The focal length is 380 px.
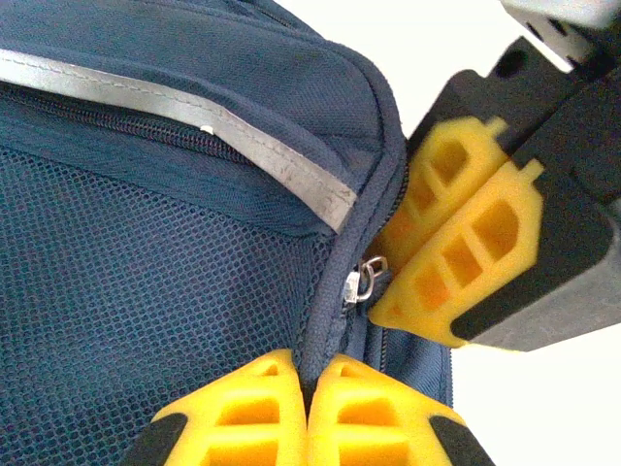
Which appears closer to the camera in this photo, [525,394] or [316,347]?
[316,347]

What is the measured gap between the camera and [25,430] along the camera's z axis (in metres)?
0.10

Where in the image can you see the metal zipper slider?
(358, 283)

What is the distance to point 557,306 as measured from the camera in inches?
2.91

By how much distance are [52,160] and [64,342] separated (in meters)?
0.07

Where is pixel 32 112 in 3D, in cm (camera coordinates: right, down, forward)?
(-9.4, -4.3, 13.1)

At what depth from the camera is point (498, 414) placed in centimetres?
18.9

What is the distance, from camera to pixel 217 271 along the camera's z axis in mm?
116

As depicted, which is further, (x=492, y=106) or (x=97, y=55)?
(x=97, y=55)

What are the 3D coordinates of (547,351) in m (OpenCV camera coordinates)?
(0.133, 0.063, 0.206)

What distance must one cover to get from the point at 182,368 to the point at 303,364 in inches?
1.64

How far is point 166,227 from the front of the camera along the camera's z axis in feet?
0.40

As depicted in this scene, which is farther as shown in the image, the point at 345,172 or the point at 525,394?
the point at 525,394

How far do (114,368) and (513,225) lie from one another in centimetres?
10.5

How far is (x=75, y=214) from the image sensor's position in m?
0.12

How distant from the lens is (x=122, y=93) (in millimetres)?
117

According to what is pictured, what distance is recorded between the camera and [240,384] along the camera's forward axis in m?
0.07

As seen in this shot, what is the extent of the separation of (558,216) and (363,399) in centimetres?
4.8
